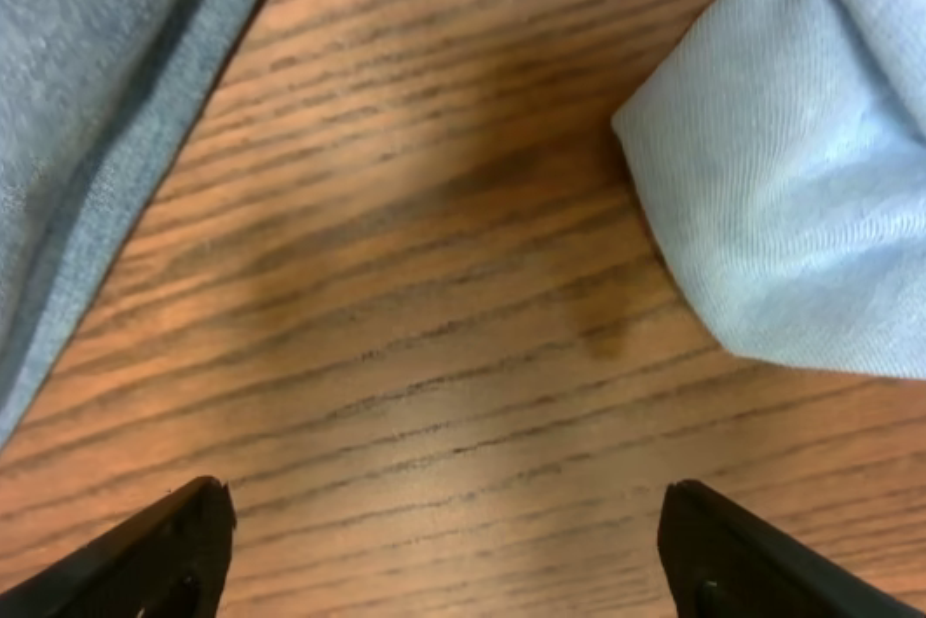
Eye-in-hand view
- how much further forward from the jaw tips to the pale blue cloth seen at x=811, y=128
Use centimetres.
- 2.6 cm
- Is the pale blue cloth seen at x=811, y=128 sitting left or right of the fingertips?
- right
- Which vertical adjustment, up or down in the camera picture, aims the jaws straight at the pale blue cloth seen at x=811, y=128?
- up
